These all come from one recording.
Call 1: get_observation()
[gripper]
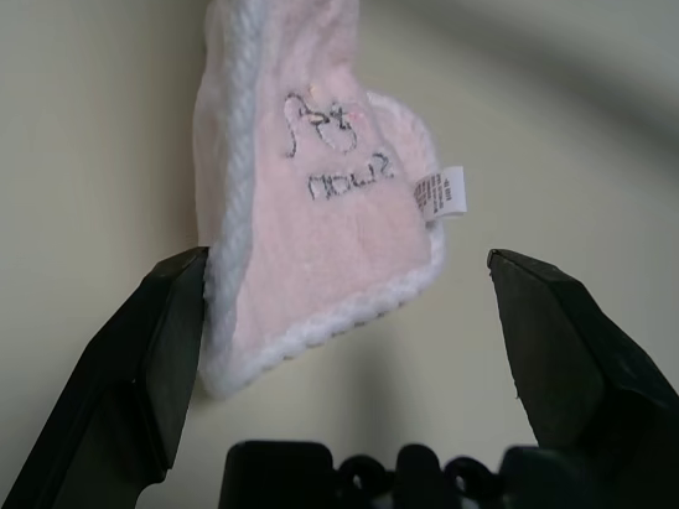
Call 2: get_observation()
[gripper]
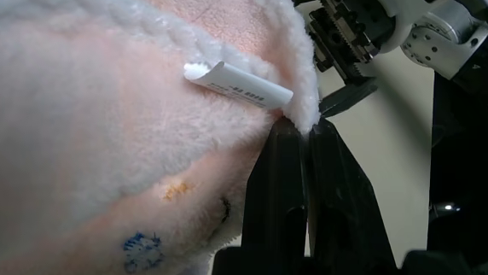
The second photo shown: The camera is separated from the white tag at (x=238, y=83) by 0.155 m.
